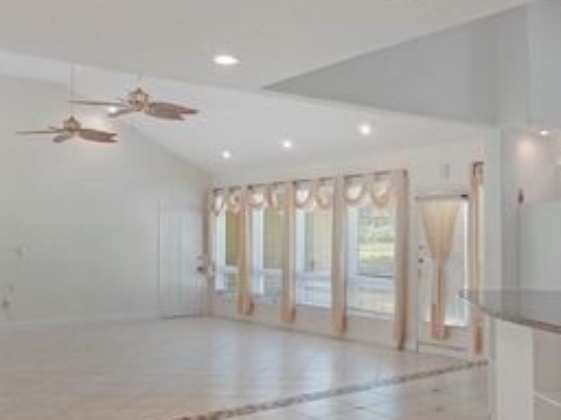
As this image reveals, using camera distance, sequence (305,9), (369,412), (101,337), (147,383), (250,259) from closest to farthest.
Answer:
(305,9) → (369,412) → (147,383) → (101,337) → (250,259)

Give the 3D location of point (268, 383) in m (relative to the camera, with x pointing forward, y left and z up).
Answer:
(6.55, 0.10, -1.79)

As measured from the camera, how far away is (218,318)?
12274 mm

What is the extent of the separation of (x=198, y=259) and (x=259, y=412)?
741 cm

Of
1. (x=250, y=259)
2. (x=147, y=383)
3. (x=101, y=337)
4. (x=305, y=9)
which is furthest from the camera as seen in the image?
(x=250, y=259)

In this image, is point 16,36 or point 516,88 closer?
point 16,36

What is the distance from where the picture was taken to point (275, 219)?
11.7m

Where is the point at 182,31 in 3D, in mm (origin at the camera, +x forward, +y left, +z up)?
(3919, 556, 1055)

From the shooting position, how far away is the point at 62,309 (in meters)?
11.2

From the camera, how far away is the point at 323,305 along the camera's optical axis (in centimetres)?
1031

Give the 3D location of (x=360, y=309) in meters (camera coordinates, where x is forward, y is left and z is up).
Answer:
(9.48, -1.23, -1.50)

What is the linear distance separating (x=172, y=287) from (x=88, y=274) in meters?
1.57

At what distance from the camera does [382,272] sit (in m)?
9.23

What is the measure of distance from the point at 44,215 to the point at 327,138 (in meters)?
5.12

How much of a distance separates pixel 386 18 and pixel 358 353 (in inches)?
217

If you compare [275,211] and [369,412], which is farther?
[275,211]

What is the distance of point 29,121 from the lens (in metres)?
10.9

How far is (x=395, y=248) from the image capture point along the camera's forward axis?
8614 mm

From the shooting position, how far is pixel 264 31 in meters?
3.86

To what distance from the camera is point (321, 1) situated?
334cm

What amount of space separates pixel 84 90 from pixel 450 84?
662 centimetres

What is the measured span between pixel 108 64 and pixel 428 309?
5293mm

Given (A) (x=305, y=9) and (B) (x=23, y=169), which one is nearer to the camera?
(A) (x=305, y=9)
